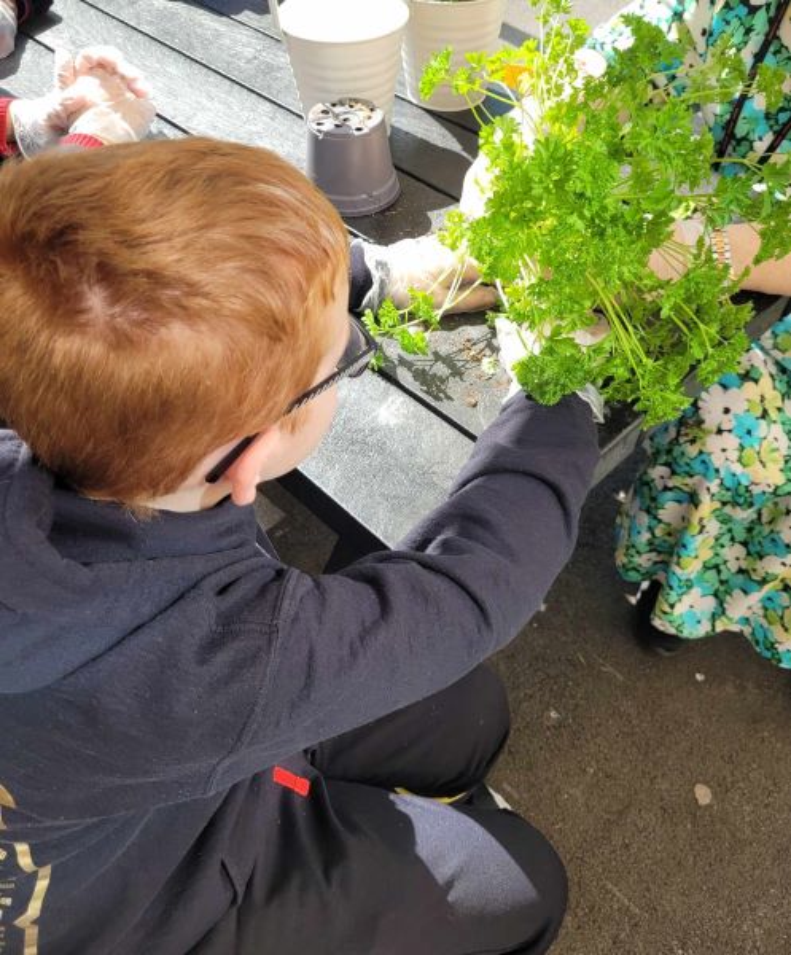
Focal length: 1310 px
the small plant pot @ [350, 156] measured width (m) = 0.11
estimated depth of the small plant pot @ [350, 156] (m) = 1.16
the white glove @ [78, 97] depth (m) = 1.29
